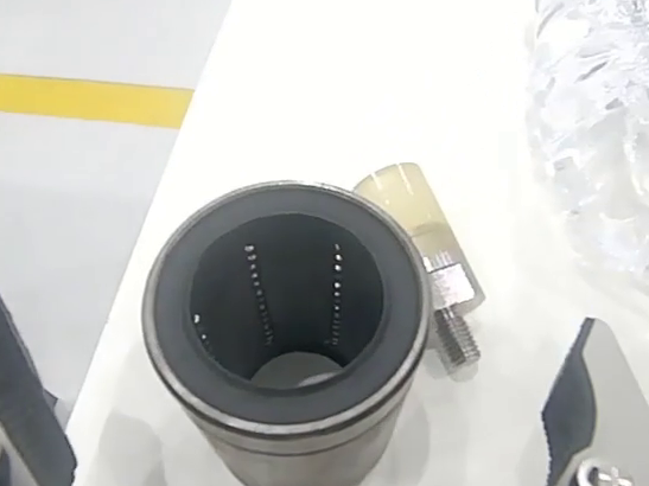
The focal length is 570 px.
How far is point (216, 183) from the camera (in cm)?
20.0
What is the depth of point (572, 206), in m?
0.181
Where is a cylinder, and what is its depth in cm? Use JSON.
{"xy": [285, 313], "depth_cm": 14.0}
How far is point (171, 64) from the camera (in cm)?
112.7
